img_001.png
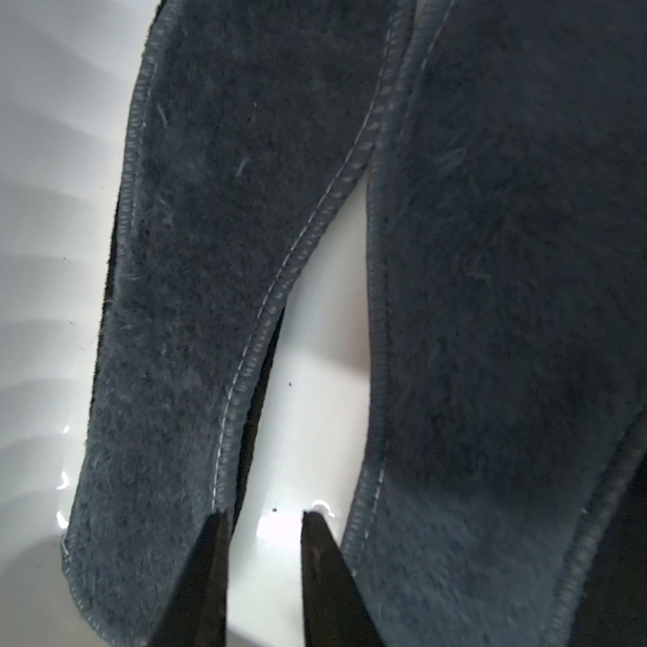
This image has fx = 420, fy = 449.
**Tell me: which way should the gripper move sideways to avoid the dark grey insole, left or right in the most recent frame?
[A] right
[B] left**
[B] left

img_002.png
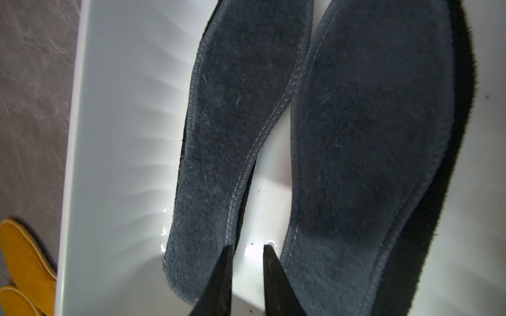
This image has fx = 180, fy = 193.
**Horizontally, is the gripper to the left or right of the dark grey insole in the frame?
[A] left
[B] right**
[A] left

